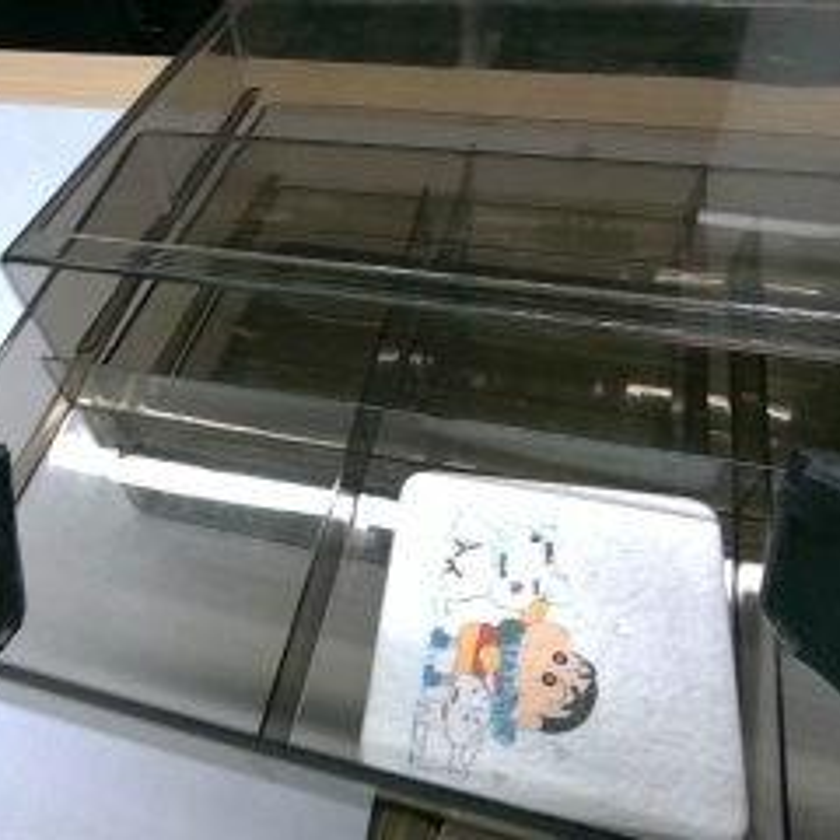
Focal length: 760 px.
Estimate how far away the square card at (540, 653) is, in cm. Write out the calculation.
True size: about 5.6 cm
Opposite edges: (380, 637), (731, 674)
Size in pixels = sqrt((731 - 380)^2 + (674 - 637)^2) = 353 px
Distance = focal length * true size / size in pixels = 760 * 5.6 / 353 = 12.1 cm
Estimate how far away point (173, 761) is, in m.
0.192
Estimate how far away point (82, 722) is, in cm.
20.0
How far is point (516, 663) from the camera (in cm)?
12.5
